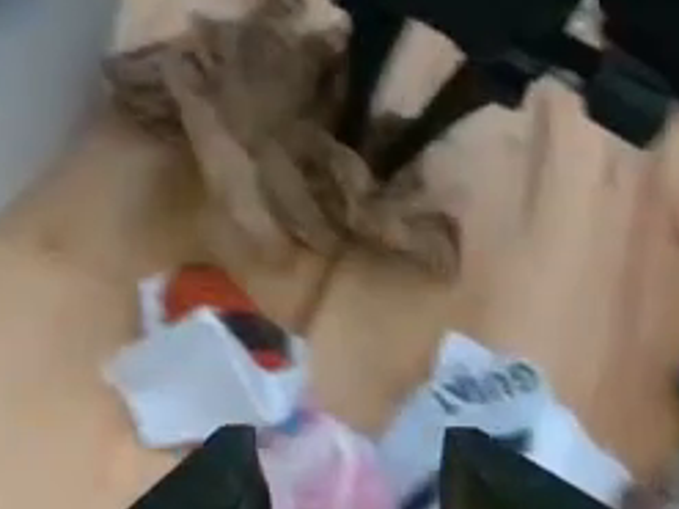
Depth comparison of the spot at pixel [287, 177] and the spot at pixel [575, 196]: the farther is the spot at pixel [575, 196].
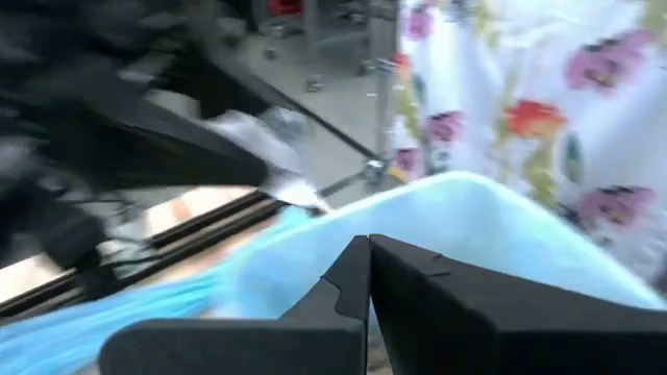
Depth comparison of the spot at pixel [377, 219] and the spot at pixel [97, 281]: the farther is the spot at pixel [97, 281].
